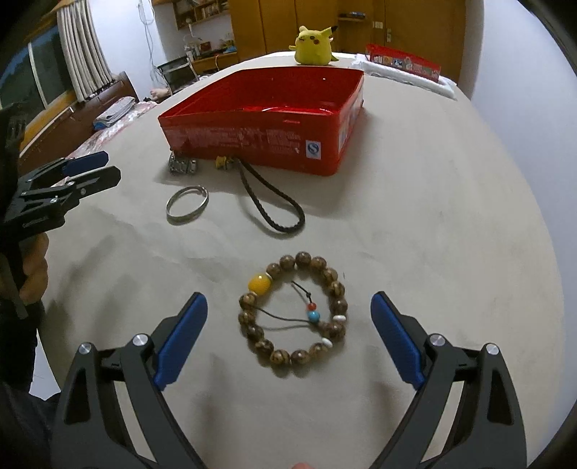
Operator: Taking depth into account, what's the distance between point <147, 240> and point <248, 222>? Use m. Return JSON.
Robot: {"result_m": 0.108}
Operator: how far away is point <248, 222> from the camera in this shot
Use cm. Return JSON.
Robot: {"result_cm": 18.8}
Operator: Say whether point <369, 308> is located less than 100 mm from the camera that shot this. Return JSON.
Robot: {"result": false}
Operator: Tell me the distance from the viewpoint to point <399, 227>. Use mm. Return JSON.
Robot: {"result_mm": 173}
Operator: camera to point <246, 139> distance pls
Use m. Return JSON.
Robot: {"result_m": 0.216}
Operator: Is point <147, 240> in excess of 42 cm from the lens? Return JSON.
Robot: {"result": false}
